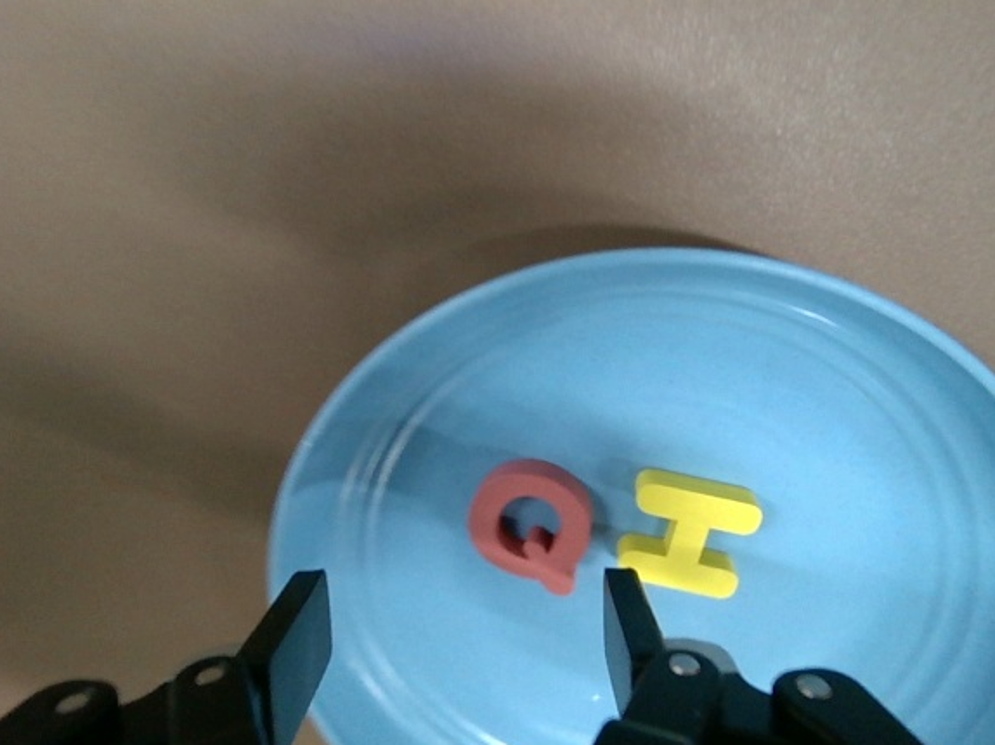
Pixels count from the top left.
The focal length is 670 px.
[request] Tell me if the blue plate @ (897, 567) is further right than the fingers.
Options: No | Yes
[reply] Yes
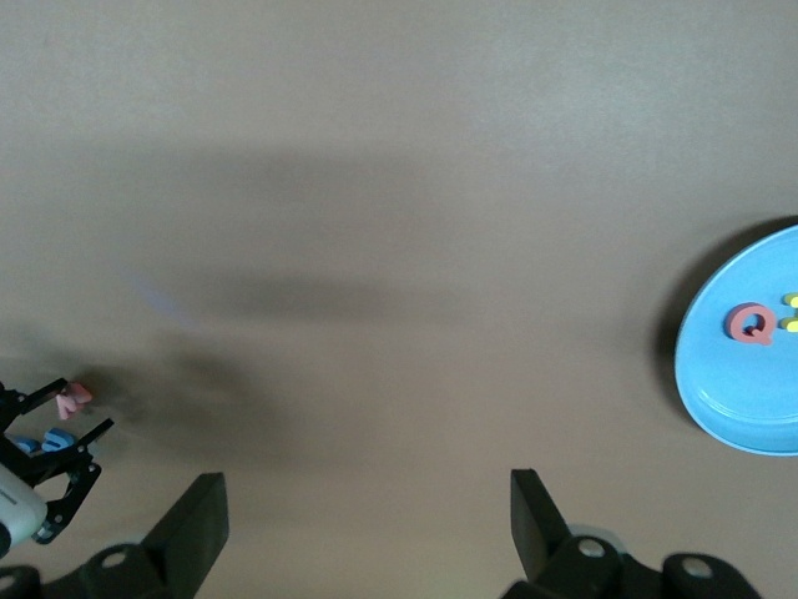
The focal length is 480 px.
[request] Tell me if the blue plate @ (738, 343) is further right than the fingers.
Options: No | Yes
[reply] Yes
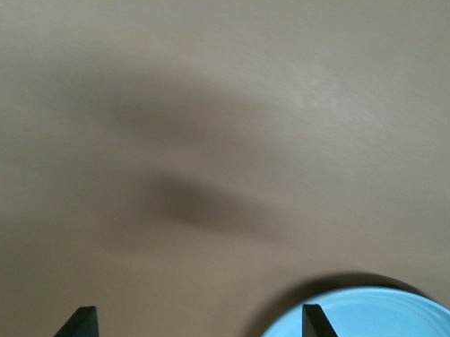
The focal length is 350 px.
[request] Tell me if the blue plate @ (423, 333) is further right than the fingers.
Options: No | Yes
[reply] Yes
